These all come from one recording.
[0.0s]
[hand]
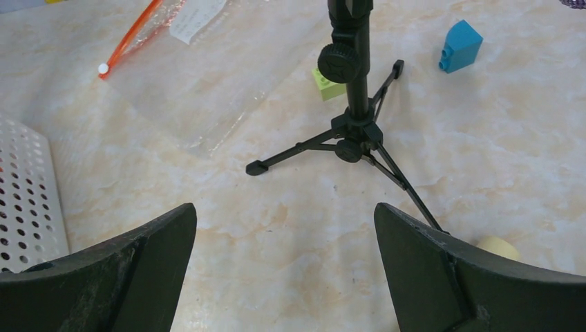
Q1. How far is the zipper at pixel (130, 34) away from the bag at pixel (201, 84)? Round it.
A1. 16 cm

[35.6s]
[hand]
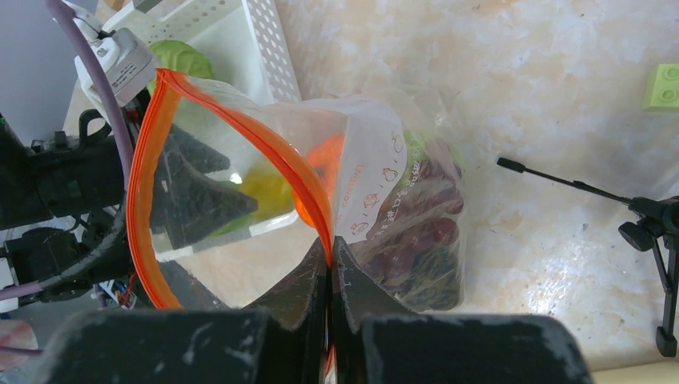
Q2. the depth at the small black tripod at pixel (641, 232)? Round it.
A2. 23 cm

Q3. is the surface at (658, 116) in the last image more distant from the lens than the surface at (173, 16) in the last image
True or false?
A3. false

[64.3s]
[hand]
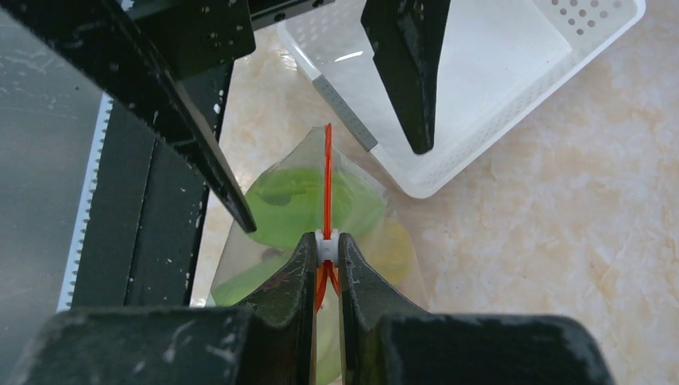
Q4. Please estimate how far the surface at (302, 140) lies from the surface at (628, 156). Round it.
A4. 38 cm

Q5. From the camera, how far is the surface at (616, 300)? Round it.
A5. 39 cm

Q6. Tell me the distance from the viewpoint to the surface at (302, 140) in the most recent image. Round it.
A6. 38 cm

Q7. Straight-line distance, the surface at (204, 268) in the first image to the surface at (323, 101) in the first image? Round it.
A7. 21 cm

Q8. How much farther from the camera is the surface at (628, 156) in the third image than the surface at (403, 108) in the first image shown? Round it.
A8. 10 cm

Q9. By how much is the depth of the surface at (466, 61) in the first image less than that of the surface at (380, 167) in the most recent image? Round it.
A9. 9 cm

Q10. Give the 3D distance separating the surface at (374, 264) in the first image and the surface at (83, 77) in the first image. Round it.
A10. 50 cm

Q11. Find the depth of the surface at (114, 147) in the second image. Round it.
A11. 26 cm

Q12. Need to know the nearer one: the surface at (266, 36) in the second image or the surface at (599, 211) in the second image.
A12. the surface at (599, 211) in the second image

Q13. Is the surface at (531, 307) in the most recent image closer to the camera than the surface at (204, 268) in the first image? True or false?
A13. false

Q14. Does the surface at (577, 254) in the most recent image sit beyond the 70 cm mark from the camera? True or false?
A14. false

